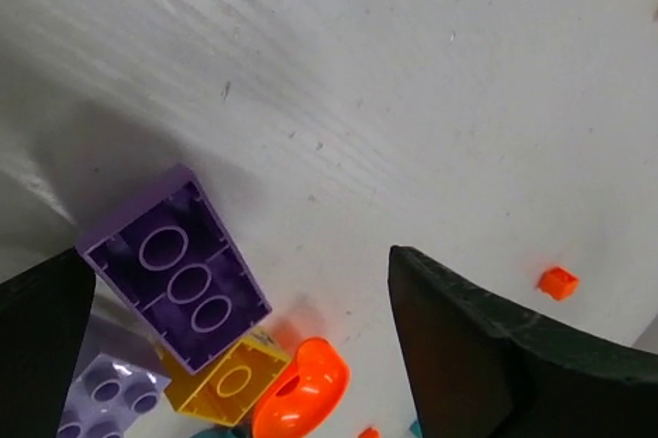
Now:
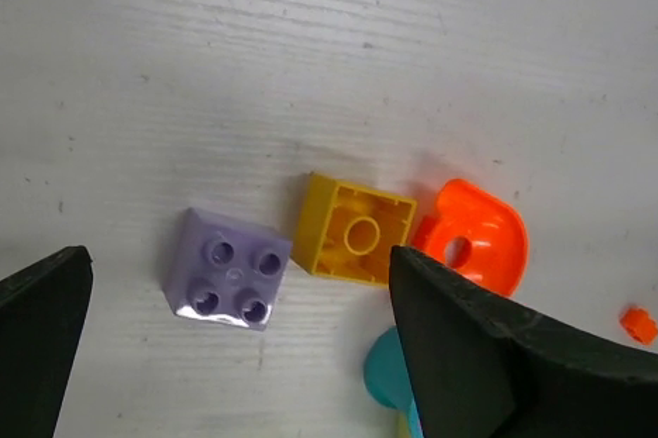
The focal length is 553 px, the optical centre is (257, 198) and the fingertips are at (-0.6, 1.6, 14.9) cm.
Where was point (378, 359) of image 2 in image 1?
out of view
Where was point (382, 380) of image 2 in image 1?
out of view
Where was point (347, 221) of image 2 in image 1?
[227, 370]
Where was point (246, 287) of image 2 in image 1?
[111, 420]
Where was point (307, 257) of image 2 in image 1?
[179, 394]
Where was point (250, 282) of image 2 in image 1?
[117, 417]
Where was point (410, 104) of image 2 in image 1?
[315, 253]
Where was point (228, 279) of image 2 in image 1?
[99, 414]
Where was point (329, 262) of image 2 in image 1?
[195, 403]
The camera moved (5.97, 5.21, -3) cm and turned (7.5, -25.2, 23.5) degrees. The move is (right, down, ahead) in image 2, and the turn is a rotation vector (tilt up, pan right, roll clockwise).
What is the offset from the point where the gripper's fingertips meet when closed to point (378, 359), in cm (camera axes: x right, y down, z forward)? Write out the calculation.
Same point in image 1: out of view, so can't triangulate
Depth by eye ≈ 21.4 cm
Right of the camera = (x − centre x) × depth / focal length = (378 − 257) × 21.4 / 553 = 4.7 cm
Down from the camera = (y − centre y) × depth / focal length = (359 − 198) × 21.4 / 553 = 6.2 cm
From the fingertips = (right, down, depth) − fingertips = (4.7, 6.2, 21.4) − (-0.6, 1.6, 14.9) = (5.3, 4.6, 6.5) cm
Between the fingers? no
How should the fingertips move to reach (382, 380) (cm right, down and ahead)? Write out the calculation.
Same point in image 1: out of view, so can't triangulate
Depth by eye ≈ 21.0 cm
Right of the camera = (x − centre x) × depth / focal length = (382 − 257) × 21.0 / 553 = 4.7 cm
Down from the camera = (y − centre y) × depth / focal length = (380 − 198) × 21.0 / 553 = 6.9 cm
From the fingertips = (right, down, depth) − fingertips = (4.7, 6.9, 21.0) − (-0.6, 1.6, 14.9) = (5.3, 5.3, 6.1) cm
Between the fingers? no
